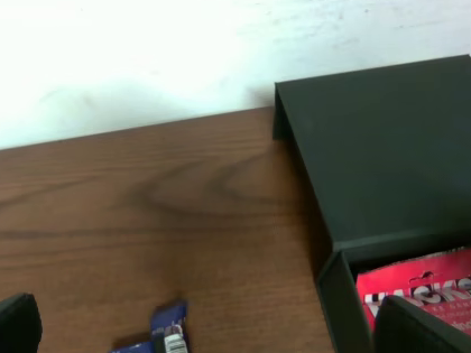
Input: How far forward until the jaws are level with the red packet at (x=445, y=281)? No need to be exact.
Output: 0.14 m
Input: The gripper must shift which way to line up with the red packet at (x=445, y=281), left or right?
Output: right
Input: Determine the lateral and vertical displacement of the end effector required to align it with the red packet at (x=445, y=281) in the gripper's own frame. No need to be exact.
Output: 0.18 m right, 0.11 m down
